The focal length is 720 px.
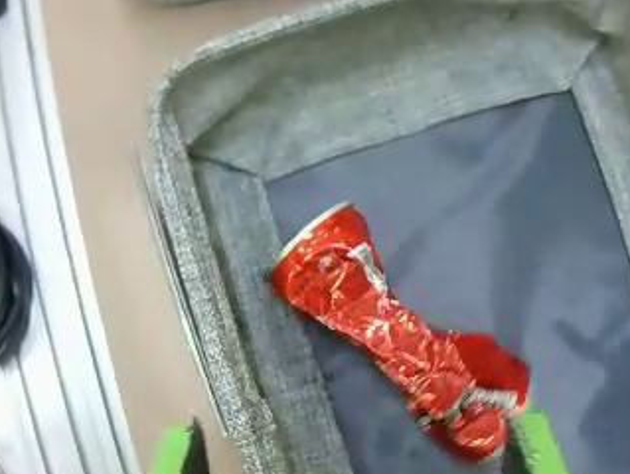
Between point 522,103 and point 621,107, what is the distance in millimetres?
50

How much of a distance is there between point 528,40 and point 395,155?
0.087 m

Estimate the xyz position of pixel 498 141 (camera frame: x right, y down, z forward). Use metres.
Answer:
(0.089, -0.047, 0.339)

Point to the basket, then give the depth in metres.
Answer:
[178, 234], 0.271 metres

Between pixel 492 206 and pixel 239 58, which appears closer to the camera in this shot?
pixel 239 58

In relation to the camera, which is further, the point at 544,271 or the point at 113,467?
the point at 113,467

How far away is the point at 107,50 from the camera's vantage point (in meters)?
0.367

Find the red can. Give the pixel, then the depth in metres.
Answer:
(397, 338), 0.289 metres

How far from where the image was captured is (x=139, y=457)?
13.45 inches

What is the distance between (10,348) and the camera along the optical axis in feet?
1.599

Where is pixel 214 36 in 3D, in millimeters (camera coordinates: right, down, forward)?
(-53, -105, 363)

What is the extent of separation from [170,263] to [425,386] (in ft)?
0.371

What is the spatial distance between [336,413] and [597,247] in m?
0.149

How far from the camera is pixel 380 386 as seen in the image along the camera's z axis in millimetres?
331

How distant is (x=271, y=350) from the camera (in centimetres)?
33.2

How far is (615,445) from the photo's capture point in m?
0.317

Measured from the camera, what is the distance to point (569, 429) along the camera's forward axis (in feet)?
1.049

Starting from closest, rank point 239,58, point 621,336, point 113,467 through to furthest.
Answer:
point 239,58 < point 621,336 < point 113,467

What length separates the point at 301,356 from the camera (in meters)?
0.333
